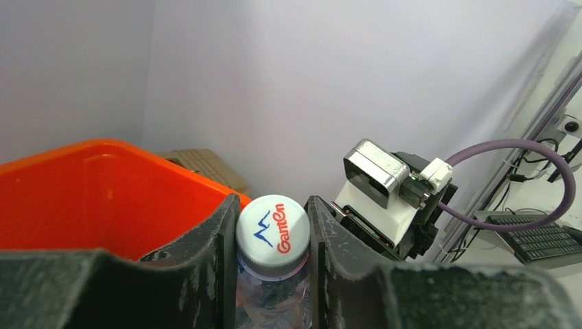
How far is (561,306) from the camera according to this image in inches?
1.23

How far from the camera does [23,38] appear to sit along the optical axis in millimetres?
531

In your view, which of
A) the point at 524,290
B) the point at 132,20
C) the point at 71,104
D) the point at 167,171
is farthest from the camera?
the point at 132,20

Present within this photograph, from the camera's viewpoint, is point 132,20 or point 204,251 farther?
point 132,20

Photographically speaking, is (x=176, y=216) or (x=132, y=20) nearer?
(x=176, y=216)

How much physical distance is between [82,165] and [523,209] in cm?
105.4

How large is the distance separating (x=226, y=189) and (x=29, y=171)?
254 mm

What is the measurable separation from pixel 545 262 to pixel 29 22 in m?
1.152

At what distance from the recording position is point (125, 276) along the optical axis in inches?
1.71

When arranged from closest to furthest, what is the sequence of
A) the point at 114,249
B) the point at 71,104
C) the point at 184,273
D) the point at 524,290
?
the point at 524,290, the point at 184,273, the point at 114,249, the point at 71,104

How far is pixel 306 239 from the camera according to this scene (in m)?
0.121

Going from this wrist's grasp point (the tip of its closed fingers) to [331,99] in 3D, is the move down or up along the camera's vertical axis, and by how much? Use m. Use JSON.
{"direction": "up", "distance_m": 0.199}

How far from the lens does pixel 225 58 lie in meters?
0.816

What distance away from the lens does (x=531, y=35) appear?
70.1 cm

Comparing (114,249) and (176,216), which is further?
(114,249)

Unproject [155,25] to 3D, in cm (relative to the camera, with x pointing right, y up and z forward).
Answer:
(-37.3, 39.2, 81.3)

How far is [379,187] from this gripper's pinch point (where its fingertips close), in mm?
86

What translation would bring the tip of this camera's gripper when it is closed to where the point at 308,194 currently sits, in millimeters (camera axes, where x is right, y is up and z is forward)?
(63, -69, 775)

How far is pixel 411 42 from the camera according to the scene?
0.733 metres

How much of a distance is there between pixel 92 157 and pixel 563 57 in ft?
3.321

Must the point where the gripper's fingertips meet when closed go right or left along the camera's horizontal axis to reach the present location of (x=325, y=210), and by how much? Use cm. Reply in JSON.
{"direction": "right", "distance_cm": 2.0}

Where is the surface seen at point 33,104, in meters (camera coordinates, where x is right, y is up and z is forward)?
(-0.516, 0.125, 0.588)

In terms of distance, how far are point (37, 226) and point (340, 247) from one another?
1.630 ft

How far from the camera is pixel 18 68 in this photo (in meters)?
0.538

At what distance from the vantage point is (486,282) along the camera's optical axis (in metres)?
0.033

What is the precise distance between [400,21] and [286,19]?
28.2cm

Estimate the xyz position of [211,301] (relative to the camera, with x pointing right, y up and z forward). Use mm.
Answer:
(-24, -41, 90)
